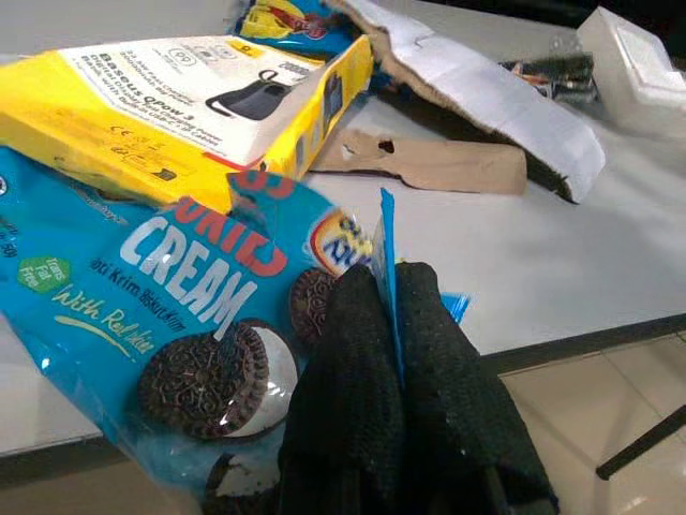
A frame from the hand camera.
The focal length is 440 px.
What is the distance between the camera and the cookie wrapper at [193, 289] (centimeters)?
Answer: 12.3 cm
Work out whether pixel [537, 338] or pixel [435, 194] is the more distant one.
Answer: pixel [435, 194]
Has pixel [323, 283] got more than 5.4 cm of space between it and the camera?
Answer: yes
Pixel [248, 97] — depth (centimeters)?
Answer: 21.5 cm
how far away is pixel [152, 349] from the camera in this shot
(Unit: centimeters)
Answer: 11.0 cm
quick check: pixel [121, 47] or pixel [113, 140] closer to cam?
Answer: pixel [113, 140]
